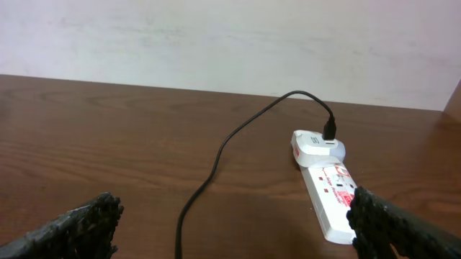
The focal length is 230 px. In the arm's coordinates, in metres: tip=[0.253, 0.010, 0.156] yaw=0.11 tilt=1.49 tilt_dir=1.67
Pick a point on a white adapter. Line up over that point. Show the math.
White adapter: at (319, 154)
Where the gripper would land: below the image
Offset right in the image ≈ 0.131 m
Offset up in the image ≈ 0.201 m
Image right, in the arm's axes = (cos(yaw), sin(yaw)) = (cos(0.11), sin(0.11)) = (0.994, 0.110)
Image up, in the arm's axes = (-sin(yaw), cos(yaw)) = (-0.110, 0.994)
Move = offset right · image right + offset up · image up = 0.131 · (0.994, 0.110) + 0.201 · (-0.110, 0.994) = (0.108, 0.214) m
Target = tip + move = (0.253, 0.010) + (0.108, 0.214) = (0.361, 0.224) m
Length of the move = √(0.108² + 0.214²) = 0.240 m
Lined up before the move (within 0.02 m)? 0.240 ≥ 0.02, so no
